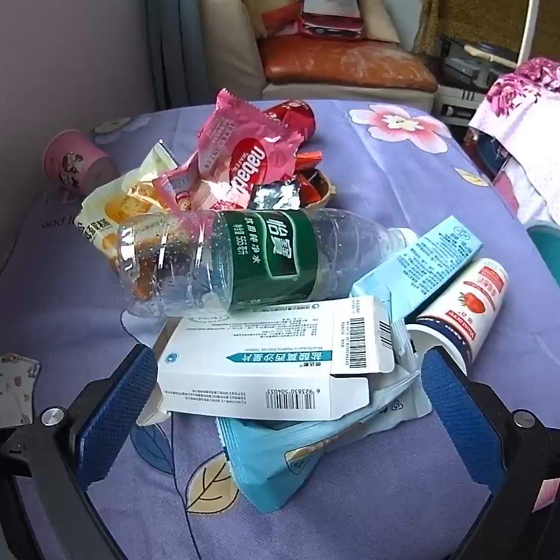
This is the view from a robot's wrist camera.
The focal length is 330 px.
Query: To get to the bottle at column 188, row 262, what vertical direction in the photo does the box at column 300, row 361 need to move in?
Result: up
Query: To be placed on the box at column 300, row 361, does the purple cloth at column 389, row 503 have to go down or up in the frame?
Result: up
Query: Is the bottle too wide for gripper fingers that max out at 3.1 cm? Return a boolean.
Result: true
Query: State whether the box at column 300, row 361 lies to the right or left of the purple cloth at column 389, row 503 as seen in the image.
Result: left
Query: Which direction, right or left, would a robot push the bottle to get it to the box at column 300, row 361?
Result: right
